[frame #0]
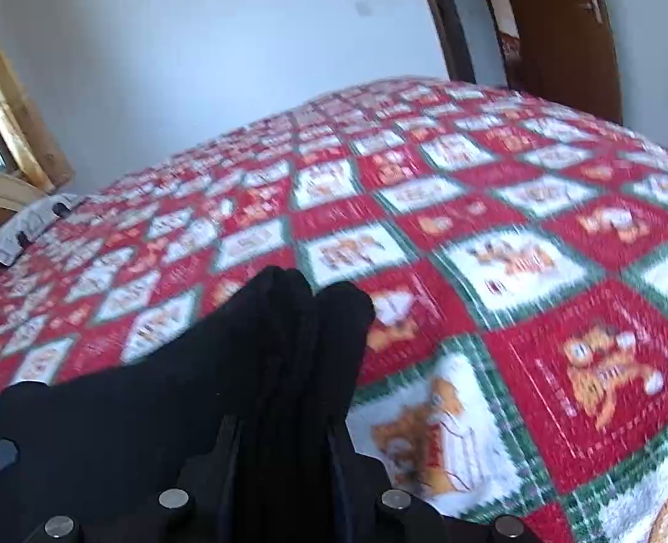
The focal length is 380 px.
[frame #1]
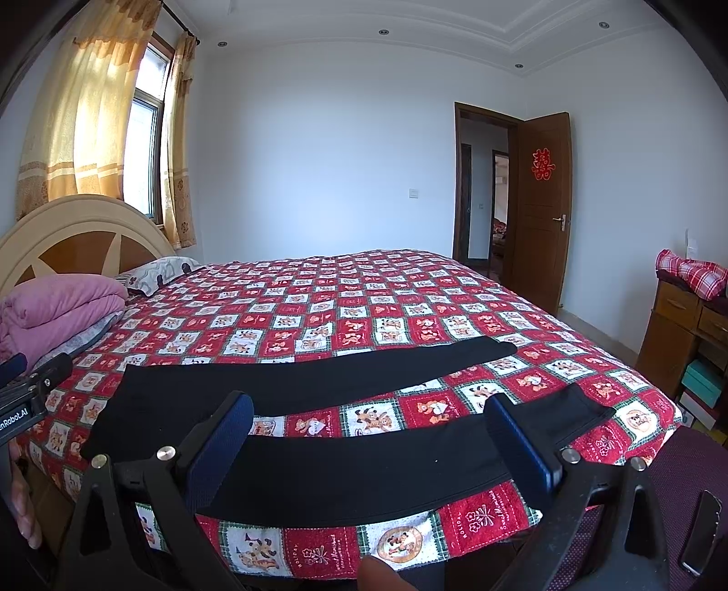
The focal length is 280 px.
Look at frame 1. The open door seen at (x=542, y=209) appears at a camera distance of 220.0 cm.
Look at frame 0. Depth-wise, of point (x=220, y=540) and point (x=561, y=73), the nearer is point (x=220, y=540).
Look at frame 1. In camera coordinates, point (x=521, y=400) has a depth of 38.0 cm.
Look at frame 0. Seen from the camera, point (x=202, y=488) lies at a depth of 7.2 cm.
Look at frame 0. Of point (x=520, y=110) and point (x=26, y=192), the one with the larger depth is point (x=26, y=192).
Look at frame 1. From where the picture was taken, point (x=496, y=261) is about 408.7 cm away.
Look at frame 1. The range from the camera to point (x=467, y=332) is 68.5 cm.
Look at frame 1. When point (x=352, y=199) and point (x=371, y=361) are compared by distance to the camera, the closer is point (x=371, y=361).
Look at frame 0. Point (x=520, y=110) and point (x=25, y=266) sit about 120.1 cm from each other.
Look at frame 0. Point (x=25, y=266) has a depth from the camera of 76.1 cm.
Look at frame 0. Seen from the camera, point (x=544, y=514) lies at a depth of 10.4 cm.
